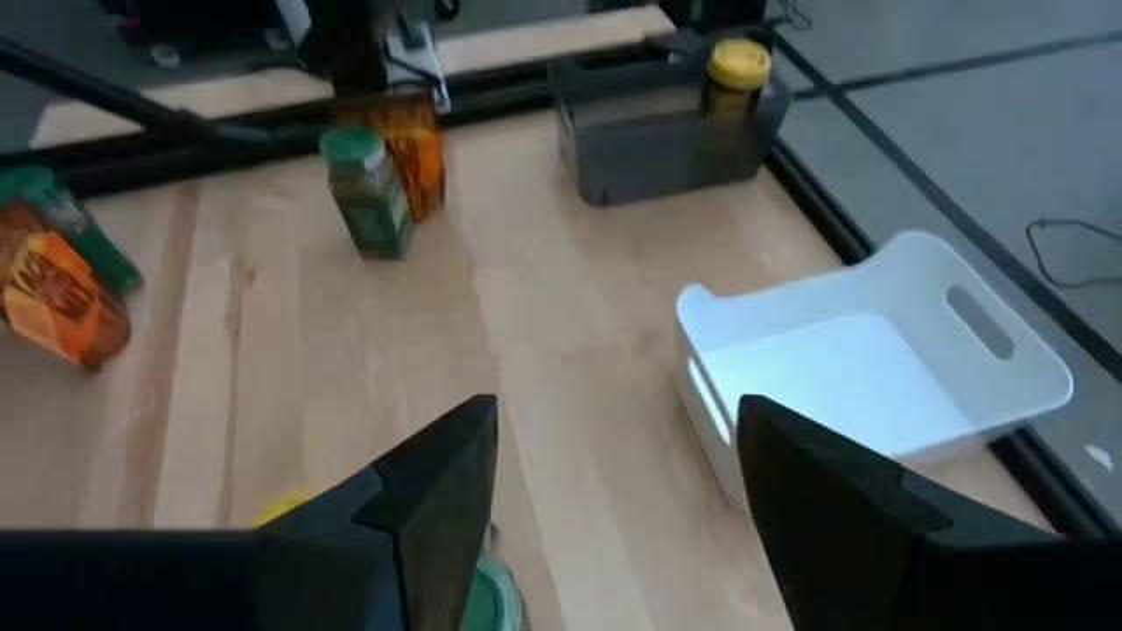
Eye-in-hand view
<question>When pixel columns are numbered from the left, which object has the smaller column index, the yellow-lidded jar near column 738, row 60 or the green-lidded jar near column 369, row 191?</question>
<answer>the green-lidded jar</answer>
<question>Is the green-lidded jar near column 369, row 191 the wrong answer to 'which is more to the right in this image, the green-lidded jar near column 369, row 191 or the yellow-lidded jar near column 738, row 60?'</question>
<answer>yes</answer>
<question>If the robot was trying to centre the white tray near column 882, row 344, did its aim overshoot to the right?</question>
<answer>no</answer>
<question>If the white tray near column 882, row 344 were slid sideways to the farther side edge of the photo, which edge would it reach, left or right?</question>
<answer>left</answer>
